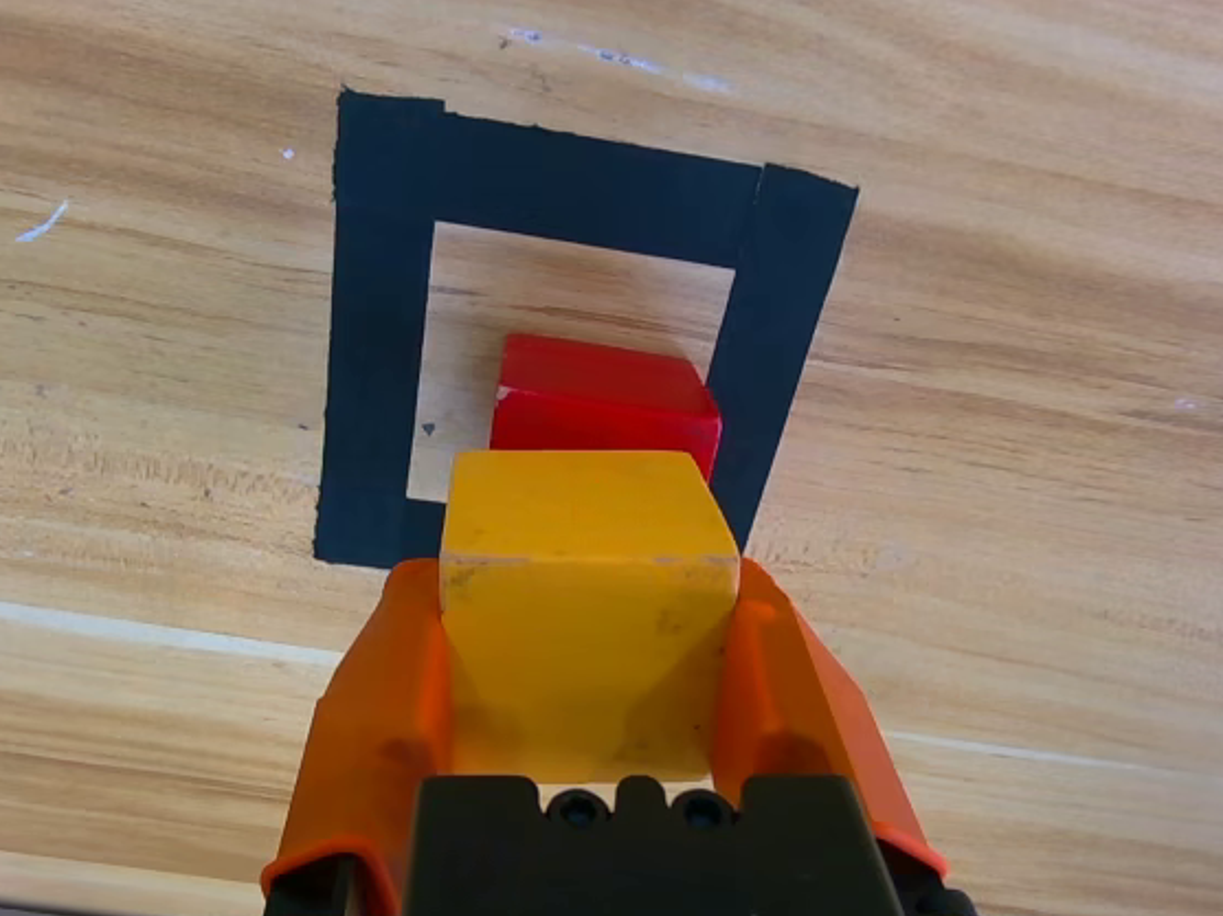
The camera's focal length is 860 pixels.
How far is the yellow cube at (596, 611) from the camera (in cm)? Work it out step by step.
True size ≈ 4.2 cm
Edge pixels: (442, 611), (732, 611)
Size in pixels = 732 - 442 = 290 px
Depth = focal length · true size / size in pixels = 860 · 4.2 / 290 = 12.5 cm
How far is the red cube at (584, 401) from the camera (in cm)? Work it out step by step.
True size ≈ 3.8 cm
Edge pixels: (501, 389), (718, 422)
Size in pixels = √((718 - 501)² + (422 - 389)²) = 219 px
Depth = focal length · true size / size in pixels = 860 · 3.8 / 219 = 14.9 cm
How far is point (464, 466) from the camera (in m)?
0.142
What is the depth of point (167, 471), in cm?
19.9
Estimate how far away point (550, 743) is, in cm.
13.5
